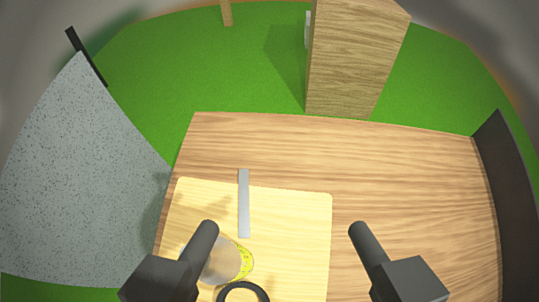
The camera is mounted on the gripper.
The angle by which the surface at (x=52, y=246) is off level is 90°.
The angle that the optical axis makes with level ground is 58°.
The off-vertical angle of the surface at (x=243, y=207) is 90°.
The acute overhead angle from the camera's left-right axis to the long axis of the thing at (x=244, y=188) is 87°.
